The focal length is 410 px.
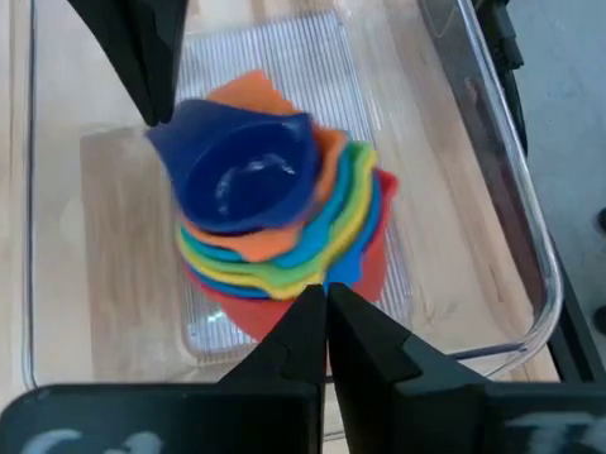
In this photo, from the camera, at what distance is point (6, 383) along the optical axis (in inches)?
8.38

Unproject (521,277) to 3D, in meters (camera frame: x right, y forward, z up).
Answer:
(0.117, 0.222, -0.027)

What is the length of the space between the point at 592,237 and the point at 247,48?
36.23 inches

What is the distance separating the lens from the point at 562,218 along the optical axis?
36.01 inches

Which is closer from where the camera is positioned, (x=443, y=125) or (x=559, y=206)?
(x=443, y=125)

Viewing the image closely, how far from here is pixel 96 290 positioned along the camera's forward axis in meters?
0.227

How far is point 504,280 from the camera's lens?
0.222 metres

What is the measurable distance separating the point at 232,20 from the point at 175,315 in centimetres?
20.0

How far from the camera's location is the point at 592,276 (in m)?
0.875

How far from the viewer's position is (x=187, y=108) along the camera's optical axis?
168 millimetres

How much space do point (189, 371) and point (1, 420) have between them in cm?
19.0

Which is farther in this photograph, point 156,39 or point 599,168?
point 599,168

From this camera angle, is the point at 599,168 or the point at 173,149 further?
the point at 599,168

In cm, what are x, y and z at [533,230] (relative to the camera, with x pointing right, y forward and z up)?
(12.5, 22.8, -0.2)

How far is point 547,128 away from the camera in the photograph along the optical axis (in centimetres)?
98.5

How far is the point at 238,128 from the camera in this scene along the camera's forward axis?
0.482 feet

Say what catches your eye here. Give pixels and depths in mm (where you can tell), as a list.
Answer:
- measuring cups (276, 215): 136 mm
- clear basket (497, 189)

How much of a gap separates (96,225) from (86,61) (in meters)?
0.121
